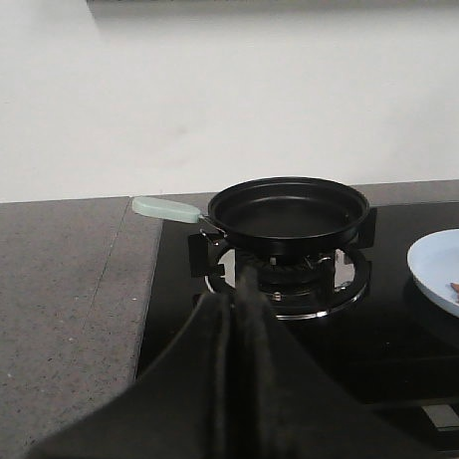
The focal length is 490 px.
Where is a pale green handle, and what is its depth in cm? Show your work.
Position in the image: (156, 208)
Edge pixels: (131, 203), (200, 215)
Span in the image = √((200 − 131)² + (215 − 203)²) = 70 px
True span ≈ 6.4 cm
Depth = focal length × true span ÷ span in the image = 490 × 6.4 ÷ 70 = 44.8 cm
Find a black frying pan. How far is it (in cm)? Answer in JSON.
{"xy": [274, 216], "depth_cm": 54.6}
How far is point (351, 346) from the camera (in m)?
0.428
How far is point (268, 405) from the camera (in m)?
0.072
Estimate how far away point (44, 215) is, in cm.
72.1
